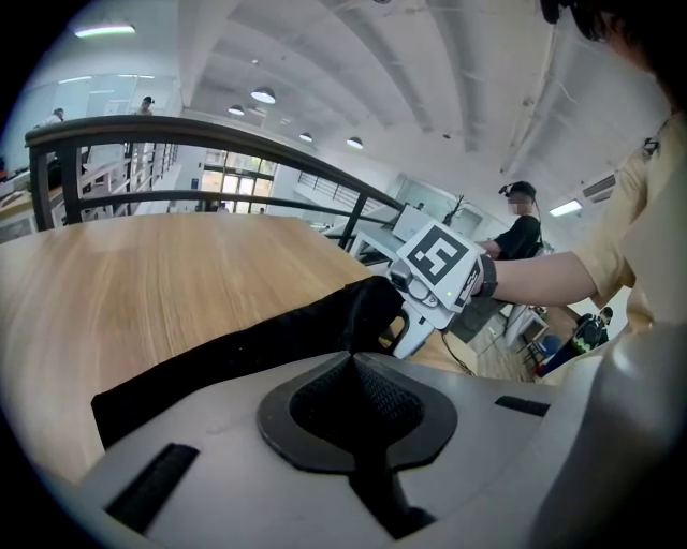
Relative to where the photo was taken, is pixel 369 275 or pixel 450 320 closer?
pixel 450 320

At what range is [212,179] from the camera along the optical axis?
4.843 m

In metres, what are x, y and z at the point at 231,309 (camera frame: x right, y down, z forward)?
(-0.169, 0.053, 0.202)

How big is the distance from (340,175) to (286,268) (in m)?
0.691

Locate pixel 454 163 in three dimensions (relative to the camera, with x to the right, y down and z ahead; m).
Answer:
(3.342, -3.458, 4.023)

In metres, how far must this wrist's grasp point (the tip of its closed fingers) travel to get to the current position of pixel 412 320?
0.097

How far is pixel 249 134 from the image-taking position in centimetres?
40.1

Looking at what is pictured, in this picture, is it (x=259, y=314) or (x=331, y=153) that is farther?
(x=331, y=153)

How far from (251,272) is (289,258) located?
107 mm

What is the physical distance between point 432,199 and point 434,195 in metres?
0.182

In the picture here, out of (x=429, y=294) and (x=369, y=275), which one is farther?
(x=369, y=275)

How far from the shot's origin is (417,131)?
4.216m

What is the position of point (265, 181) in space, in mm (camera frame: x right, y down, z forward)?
(-3868, -4253, 6527)

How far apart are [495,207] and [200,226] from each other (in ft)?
20.150

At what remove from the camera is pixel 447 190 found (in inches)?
177.99

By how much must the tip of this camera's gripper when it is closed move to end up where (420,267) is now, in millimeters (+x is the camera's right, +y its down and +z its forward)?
(69, -59, 56)

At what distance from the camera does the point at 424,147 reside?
4356 millimetres

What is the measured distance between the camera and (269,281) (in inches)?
11.15

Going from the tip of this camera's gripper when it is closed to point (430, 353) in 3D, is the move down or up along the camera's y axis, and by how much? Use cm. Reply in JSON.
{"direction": "down", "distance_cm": 11.0}

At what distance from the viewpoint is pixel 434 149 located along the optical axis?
13.804ft

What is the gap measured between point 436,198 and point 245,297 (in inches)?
266.90

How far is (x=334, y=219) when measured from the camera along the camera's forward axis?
20.791ft

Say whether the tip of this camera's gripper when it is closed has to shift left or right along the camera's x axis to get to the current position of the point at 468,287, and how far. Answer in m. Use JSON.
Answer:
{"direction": "right", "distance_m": 0.115}

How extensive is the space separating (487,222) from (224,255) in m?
6.172

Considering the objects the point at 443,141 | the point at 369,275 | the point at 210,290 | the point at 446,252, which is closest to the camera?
the point at 446,252

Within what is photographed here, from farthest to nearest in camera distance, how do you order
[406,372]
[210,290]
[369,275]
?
[369,275]
[210,290]
[406,372]

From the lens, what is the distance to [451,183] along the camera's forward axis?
4.367 m
